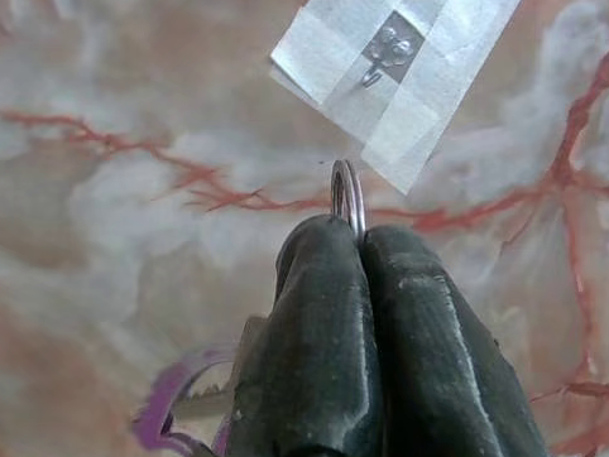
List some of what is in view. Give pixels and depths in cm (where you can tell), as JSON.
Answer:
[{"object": "ring", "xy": [348, 195]}, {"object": "marble board", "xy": [97, 172], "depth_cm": 23.2}]

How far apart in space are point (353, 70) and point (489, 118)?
8.2 cm

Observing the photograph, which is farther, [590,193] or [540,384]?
[540,384]

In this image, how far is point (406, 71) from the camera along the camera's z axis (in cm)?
24.7

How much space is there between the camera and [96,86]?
0.218m

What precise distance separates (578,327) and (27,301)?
341 millimetres

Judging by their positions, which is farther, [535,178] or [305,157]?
[535,178]

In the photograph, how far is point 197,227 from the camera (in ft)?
0.835

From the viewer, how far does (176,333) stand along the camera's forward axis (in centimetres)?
27.7

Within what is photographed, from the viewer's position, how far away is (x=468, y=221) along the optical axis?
0.291 metres

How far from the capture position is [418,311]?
0.065 m

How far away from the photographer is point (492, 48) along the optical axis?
9.94 inches

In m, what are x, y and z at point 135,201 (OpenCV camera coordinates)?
(-0.080, -0.013, 0.242)

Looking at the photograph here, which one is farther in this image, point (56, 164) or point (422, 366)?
point (56, 164)

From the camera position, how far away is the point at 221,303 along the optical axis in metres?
0.276

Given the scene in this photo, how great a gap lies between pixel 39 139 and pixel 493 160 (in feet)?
0.747

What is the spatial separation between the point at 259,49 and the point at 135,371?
18.3 centimetres

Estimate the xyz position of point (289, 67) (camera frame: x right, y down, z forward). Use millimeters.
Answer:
(-7, -75, 233)
